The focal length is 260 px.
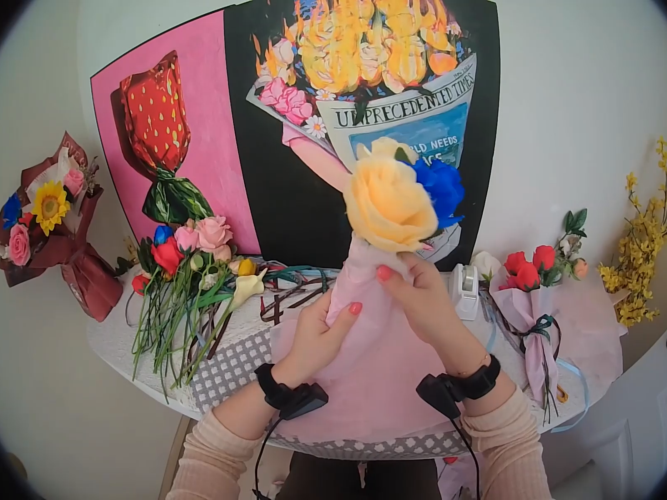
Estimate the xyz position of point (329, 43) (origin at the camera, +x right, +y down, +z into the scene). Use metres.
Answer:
(-0.010, -0.318, 0.302)

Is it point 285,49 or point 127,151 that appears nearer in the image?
point 285,49

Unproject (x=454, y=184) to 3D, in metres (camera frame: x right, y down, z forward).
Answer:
(0.109, -0.058, 0.207)

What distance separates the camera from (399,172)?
16.3 centimetres

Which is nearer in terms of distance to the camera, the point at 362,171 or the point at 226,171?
the point at 362,171

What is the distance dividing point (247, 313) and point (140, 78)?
573mm

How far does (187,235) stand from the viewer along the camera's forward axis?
48.5cm

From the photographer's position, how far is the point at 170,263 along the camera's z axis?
0.47 meters

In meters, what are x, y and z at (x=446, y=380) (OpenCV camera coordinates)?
(0.128, 0.151, 0.247)

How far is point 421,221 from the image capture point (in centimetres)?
15.7

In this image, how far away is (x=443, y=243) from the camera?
1.595ft

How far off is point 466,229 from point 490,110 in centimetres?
23.9

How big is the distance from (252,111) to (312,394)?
457mm

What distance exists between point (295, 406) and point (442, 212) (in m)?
0.29

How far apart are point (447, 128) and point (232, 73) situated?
0.38 m

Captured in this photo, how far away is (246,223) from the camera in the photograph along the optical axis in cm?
55.4

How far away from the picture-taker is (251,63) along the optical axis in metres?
0.33

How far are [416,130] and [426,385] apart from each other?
0.37 metres

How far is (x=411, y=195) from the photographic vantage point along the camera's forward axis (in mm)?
156

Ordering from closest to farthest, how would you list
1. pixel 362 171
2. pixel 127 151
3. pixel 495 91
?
1. pixel 362 171
2. pixel 495 91
3. pixel 127 151

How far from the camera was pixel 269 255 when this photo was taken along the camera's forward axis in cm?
57.1

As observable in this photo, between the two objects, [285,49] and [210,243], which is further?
[210,243]

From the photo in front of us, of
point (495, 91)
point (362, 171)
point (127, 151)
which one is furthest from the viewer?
point (127, 151)
